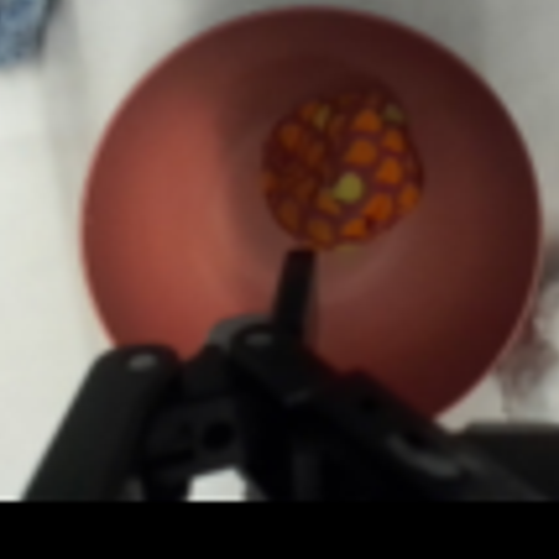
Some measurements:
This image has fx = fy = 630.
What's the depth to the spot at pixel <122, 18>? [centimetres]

Roughly 28 cm.

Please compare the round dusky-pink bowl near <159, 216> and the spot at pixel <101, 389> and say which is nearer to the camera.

I'd say the spot at pixel <101, 389>.

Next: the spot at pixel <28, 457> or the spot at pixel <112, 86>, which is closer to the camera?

The spot at pixel <112, 86>, it seems.

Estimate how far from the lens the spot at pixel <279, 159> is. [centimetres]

Its depth is about 28 cm.

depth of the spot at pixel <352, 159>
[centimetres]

It's roughly 27 cm from the lens.

